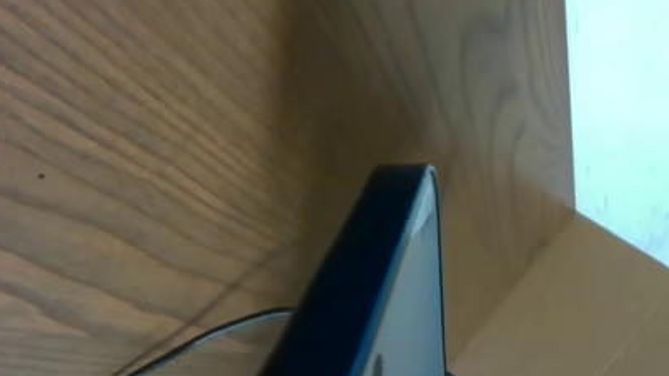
[request] How far from the camera would you say pixel (x=173, y=341) is? Report lengths in cm.
[reply] 30.4
[request] If you stretched a string from pixel (x=77, y=103) straight to pixel (x=483, y=212), how long would it be? Report lengths in cm.
[reply] 41.2
[request] Please tell me the depth of pixel (x=288, y=123) as seen from the camera. Report lengths in cm.
[reply] 27.3
[request] Which would the camera see as farther away: pixel (x=92, y=75) or pixel (x=594, y=60)?
[reply] pixel (x=594, y=60)
[request] From this vantage point, how far off is pixel (x=483, y=212)? Report lengths in cm.
[reply] 53.0
